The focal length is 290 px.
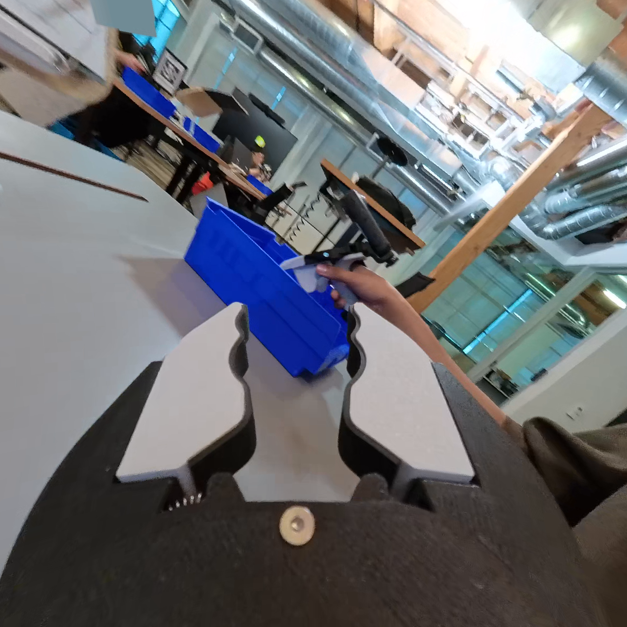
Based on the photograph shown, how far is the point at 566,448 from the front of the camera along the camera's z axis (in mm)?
360

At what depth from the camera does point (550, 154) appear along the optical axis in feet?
8.285

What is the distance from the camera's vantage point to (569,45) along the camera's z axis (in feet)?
6.425

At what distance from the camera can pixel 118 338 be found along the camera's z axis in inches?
9.41

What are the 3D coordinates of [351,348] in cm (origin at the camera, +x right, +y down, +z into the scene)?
(1.3, 1.3, 10.3)

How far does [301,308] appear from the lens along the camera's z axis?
38.2cm

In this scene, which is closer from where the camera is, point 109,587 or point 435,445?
point 109,587

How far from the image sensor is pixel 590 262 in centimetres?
341.0

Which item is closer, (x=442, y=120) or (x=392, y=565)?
(x=392, y=565)

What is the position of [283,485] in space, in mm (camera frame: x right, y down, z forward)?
(-26, 141, 231)

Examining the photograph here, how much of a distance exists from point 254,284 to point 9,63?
28.1 cm

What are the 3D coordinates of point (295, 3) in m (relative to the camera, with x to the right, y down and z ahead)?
(-0.271, -4.206, 4.189)

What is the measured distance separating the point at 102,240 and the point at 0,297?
17.5 centimetres

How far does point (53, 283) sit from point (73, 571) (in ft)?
0.899

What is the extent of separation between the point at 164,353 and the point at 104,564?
0.243 m

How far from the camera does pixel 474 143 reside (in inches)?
163.99

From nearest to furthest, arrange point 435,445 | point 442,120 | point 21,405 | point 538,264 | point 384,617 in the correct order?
1. point 384,617
2. point 435,445
3. point 21,405
4. point 442,120
5. point 538,264

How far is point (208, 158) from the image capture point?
8.795 feet

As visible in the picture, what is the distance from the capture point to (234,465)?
0.230 ft

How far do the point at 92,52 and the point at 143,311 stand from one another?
234 millimetres

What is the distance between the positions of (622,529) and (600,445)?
0.414 ft

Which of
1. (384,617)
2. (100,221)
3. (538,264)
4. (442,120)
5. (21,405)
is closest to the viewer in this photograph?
(384,617)

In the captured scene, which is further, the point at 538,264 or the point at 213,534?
the point at 538,264
